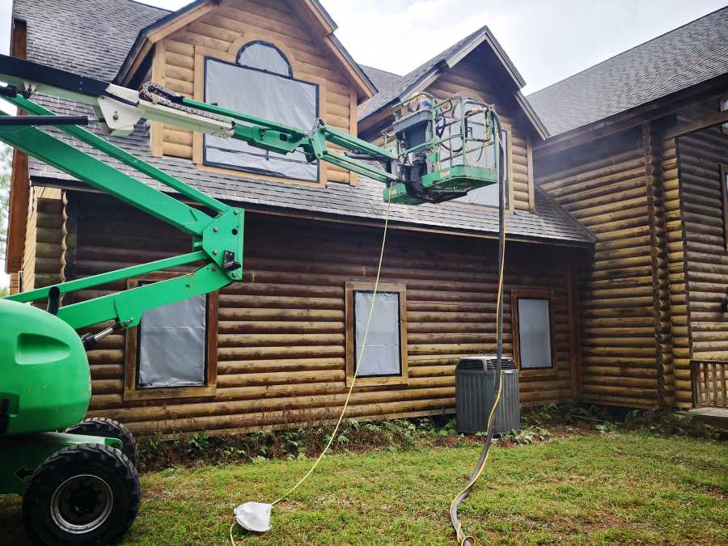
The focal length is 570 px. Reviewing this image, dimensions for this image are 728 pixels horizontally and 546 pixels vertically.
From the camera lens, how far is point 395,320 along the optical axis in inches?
417

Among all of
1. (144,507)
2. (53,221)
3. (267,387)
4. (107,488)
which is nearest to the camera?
(107,488)

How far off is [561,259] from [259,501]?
9.32 m

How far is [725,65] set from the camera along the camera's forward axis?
11078 mm

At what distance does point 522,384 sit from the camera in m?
12.0

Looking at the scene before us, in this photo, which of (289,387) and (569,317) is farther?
(569,317)

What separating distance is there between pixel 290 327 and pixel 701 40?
12.1 meters

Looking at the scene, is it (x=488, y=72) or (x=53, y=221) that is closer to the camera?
(x=53, y=221)

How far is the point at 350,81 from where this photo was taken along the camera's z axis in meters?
10.4

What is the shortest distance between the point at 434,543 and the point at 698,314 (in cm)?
917

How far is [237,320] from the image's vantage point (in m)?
8.95

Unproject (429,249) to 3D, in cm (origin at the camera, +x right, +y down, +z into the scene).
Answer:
(127, -46, 1115)

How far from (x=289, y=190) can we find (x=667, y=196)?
7.67 m

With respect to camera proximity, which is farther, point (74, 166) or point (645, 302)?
point (645, 302)

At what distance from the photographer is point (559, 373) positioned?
499 inches

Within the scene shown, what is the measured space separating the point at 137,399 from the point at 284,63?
6.00m

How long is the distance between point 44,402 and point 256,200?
4.65 meters

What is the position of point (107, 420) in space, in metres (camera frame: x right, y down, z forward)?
(-2.91, 1.67, 6.48)

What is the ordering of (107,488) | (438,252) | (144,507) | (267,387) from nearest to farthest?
(107,488) < (144,507) < (267,387) < (438,252)

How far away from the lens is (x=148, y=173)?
557cm

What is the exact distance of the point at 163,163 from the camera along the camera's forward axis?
8555 mm

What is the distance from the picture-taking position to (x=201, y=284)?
19.1 feet

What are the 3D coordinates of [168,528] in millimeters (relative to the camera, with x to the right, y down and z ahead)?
(-1773, 2321, 5199)
